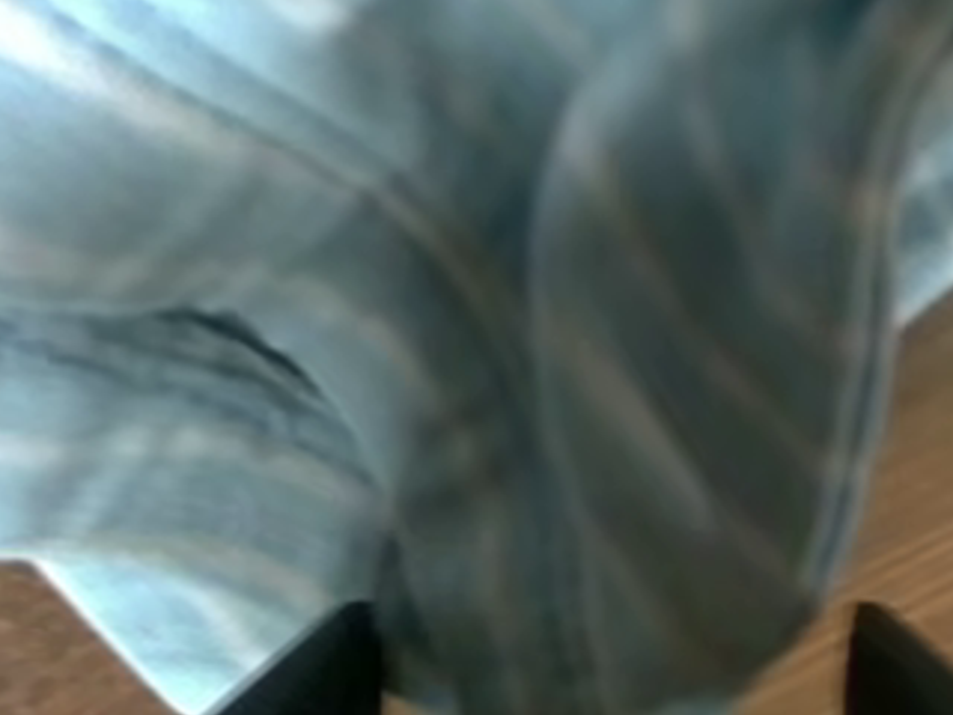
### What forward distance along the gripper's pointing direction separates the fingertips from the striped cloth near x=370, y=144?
0.6 centimeters.

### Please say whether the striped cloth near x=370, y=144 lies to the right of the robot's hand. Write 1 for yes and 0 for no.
0

